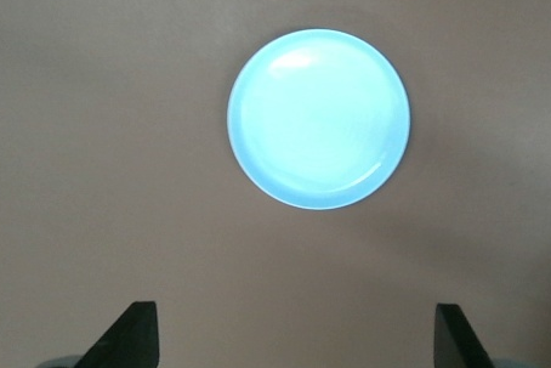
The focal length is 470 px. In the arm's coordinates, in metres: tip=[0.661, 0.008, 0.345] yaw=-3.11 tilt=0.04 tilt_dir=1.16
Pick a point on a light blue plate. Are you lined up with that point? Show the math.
Light blue plate: at (317, 109)
Where the gripper would land: (321, 171)
Error right in the picture ≈ -0.002 m
Error up in the picture ≈ 0.066 m
Picture right, in the arm's axes = (cos(yaw), sin(yaw)) = (cos(-3.11), sin(-3.11)) = (-1.000, -0.032)
Picture up, in the arm's axes = (-sin(yaw), cos(yaw)) = (0.032, -1.000)
Move = error right × picture right + error up × picture up = -0.002 × (-1.000, -0.032) + 0.066 × (0.032, -1.000) = (0.004, -0.066) m
New position = tip + move = (0.661, 0.008) + (0.004, -0.066) = (0.665, -0.058) m
Length of the move = √(0.004² + (-0.066)²) = 0.066 m
Lined up (within 0.02 m)? 0.066 ≥ 0.02, so no
